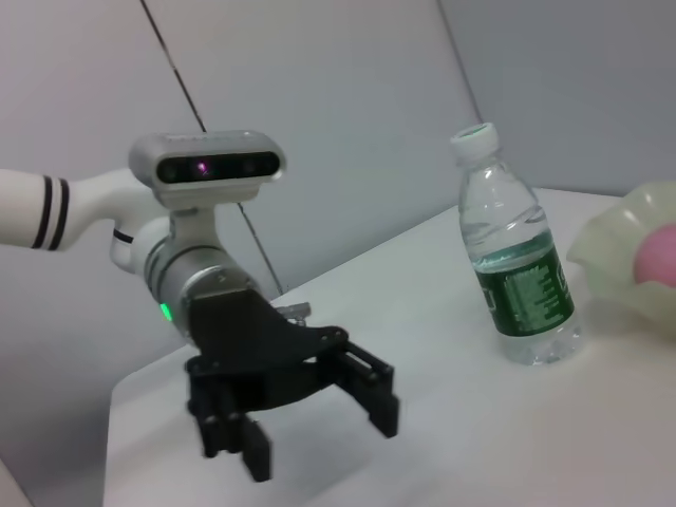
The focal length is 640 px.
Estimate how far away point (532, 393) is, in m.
0.44
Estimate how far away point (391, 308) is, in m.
0.67
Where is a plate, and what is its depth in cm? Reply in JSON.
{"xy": [623, 248], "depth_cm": 51.3}
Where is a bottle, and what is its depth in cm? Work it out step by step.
Location: (515, 264)
Edges: (471, 127), (549, 363)
Span in the image = √((549 − 471)² + (363 − 127)²) = 249 px
True span ≈ 17.9 cm
Depth = focal length × true span / span in the image = 640 × 17.9 / 249 = 46.0 cm
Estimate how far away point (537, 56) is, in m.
0.73
